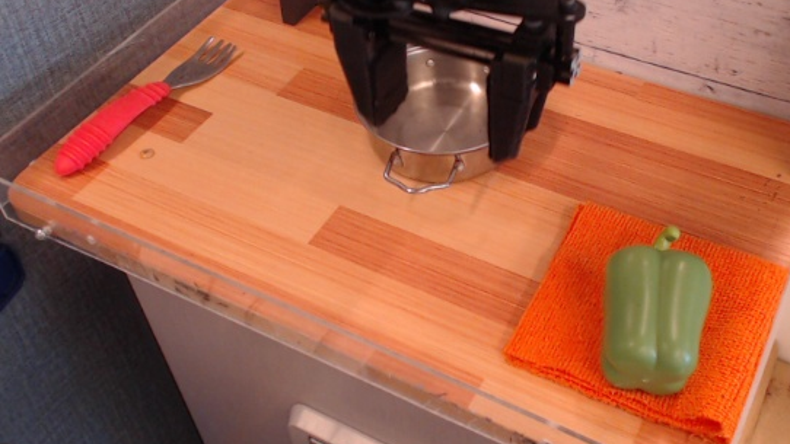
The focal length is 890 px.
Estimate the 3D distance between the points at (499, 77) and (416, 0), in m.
0.038
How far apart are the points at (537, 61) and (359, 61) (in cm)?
7.0
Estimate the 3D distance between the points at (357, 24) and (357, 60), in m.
0.015
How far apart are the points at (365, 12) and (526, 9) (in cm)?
6.5
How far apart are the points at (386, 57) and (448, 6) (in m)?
0.052
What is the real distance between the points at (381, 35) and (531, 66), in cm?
6.3
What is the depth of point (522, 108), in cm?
30.5
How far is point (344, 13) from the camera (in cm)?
31.4
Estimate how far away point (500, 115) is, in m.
0.312
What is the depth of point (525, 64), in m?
0.292
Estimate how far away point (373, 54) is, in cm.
32.6
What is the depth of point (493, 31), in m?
0.310
